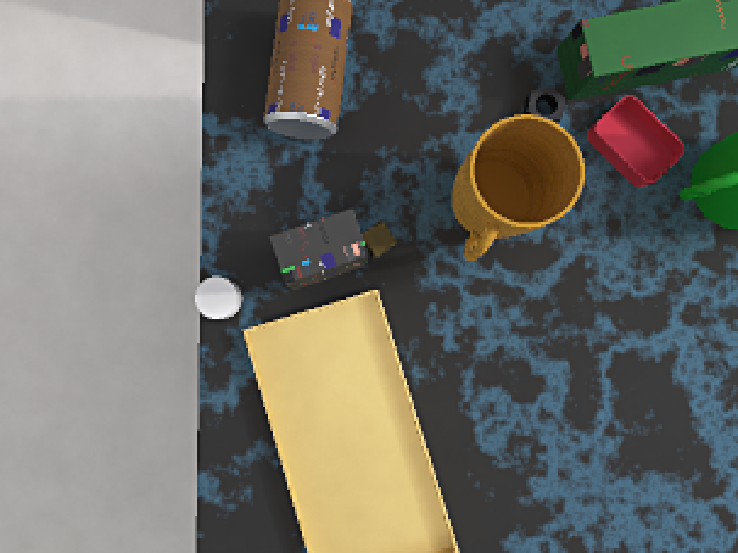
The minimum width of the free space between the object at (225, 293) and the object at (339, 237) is 2 inches.
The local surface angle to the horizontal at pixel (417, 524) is 0 degrees.
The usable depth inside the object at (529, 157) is 4 inches.
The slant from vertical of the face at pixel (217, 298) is 89 degrees.
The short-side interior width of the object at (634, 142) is 2 inches.
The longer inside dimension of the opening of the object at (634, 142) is 3 inches.
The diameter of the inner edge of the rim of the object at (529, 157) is 3 inches.
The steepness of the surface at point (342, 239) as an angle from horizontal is 0 degrees.
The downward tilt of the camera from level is 85 degrees.
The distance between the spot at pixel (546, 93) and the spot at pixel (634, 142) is 4 inches.
